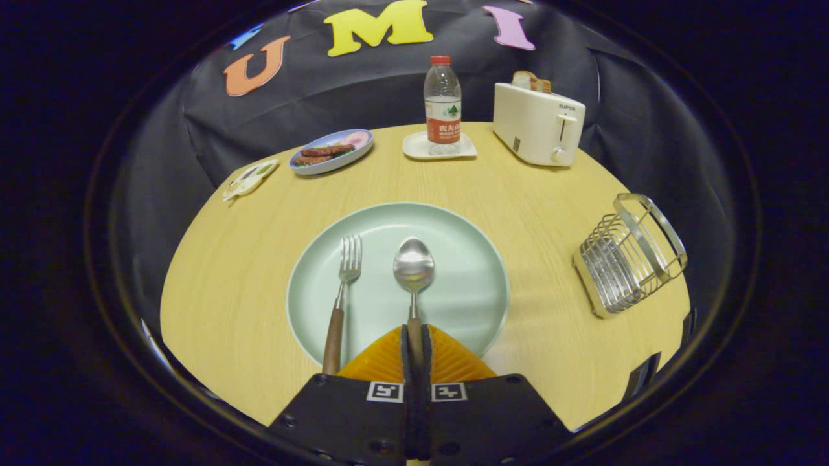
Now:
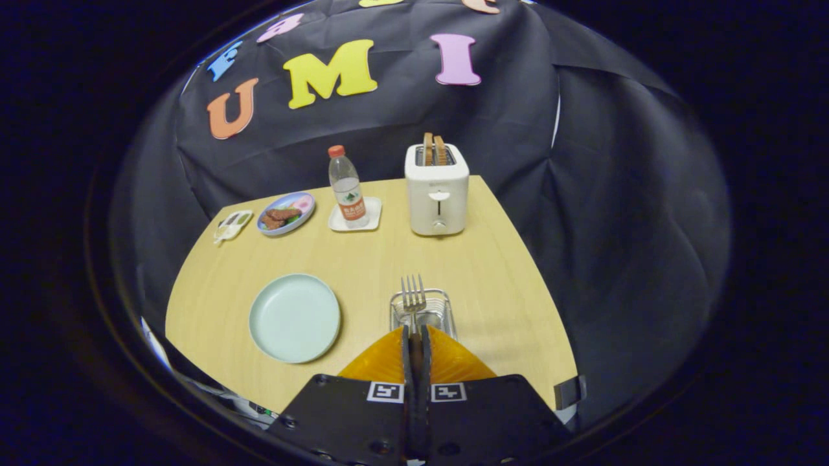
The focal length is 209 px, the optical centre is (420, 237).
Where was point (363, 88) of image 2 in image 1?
[417, 39]
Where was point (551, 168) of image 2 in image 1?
[600, 132]
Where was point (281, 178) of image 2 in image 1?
[312, 128]
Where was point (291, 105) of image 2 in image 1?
[331, 53]
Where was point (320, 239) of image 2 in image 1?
[393, 169]
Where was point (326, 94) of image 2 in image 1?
[375, 42]
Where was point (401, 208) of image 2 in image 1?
[490, 144]
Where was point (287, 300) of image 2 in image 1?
[366, 251]
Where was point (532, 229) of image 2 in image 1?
hidden
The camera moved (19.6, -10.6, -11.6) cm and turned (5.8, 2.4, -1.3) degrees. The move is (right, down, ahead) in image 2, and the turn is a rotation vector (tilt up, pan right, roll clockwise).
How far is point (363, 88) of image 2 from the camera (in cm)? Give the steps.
In image 1: (417, 39)
Lens distortion: too large to triangulate
Estimated depth ~ 51.7 cm
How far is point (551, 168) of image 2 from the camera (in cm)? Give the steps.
In image 1: (600, 132)
Lens distortion: too large to triangulate
Estimated depth ~ 68.3 cm
